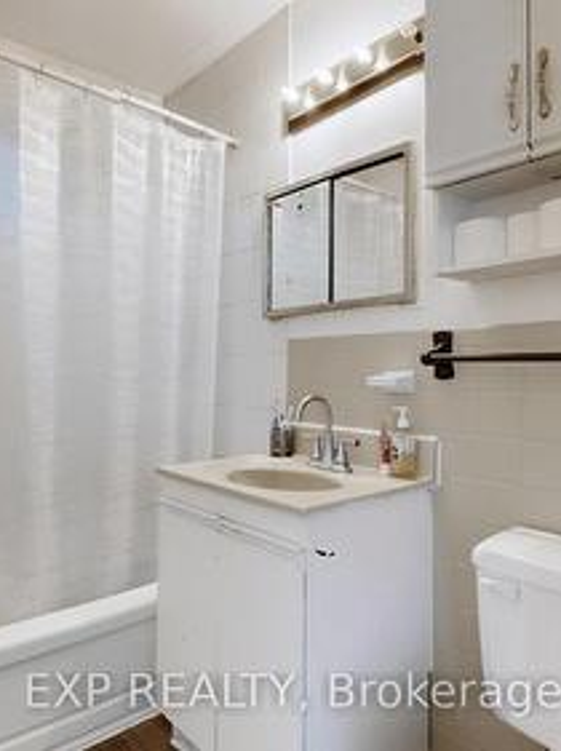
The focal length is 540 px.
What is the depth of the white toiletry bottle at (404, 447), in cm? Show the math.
Edges: (404, 405), (404, 479)
Real size ≈ 19.9 cm
Apparent size = 479 - 405 = 74 px
Depth = focal length × real size / apparent size = 540 × 19.9 / 74 = 145.2 cm
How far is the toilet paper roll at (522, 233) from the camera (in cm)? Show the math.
Edges: (522, 212), (522, 256)
Real size ≈ 9.8 cm
Apparent size = 256 - 212 = 44 px
Depth = focal length × real size / apparent size = 540 × 9.8 / 44 = 120.3 cm
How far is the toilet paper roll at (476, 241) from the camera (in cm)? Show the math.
Edges: (452, 241), (505, 241)
Real size ≈ 12.3 cm
Apparent size = 505 - 452 = 53 px
Depth = focal length × real size / apparent size = 540 × 12.3 / 53 = 125.3 cm
